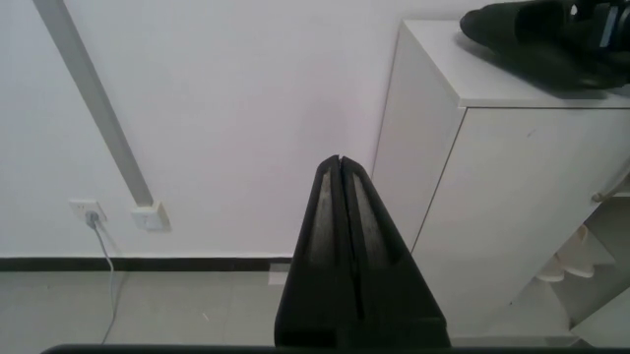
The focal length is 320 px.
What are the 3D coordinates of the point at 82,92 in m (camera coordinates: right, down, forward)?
(-0.489, -0.187, 0.676)

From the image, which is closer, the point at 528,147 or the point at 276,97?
the point at 528,147

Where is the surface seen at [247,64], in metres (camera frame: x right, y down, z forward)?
(-0.137, -0.243, 0.670)

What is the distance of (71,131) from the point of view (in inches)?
30.30

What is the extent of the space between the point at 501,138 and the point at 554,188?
0.155m

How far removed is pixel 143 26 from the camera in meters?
0.618

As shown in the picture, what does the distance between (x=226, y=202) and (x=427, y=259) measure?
23.13 inches

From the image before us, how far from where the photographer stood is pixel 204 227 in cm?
102.1

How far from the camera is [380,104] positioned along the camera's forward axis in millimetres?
735

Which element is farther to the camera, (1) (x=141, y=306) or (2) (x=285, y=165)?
(1) (x=141, y=306)

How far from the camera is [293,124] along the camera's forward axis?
2.521 feet

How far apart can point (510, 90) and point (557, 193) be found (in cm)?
21.1

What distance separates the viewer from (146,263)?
1131 millimetres

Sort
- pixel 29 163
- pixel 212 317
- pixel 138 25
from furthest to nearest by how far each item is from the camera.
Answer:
pixel 212 317 → pixel 29 163 → pixel 138 25

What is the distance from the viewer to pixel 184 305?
3.566 feet

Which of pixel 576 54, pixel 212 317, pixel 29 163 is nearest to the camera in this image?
pixel 576 54

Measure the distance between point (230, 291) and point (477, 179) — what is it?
3.049ft

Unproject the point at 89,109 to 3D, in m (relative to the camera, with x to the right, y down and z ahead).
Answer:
(-0.491, -0.156, 0.700)

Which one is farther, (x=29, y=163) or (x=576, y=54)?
(x=29, y=163)

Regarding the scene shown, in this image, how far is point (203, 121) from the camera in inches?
29.81

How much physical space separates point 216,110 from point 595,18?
0.662 m

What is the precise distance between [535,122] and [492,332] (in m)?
0.743

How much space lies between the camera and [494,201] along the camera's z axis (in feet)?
1.608
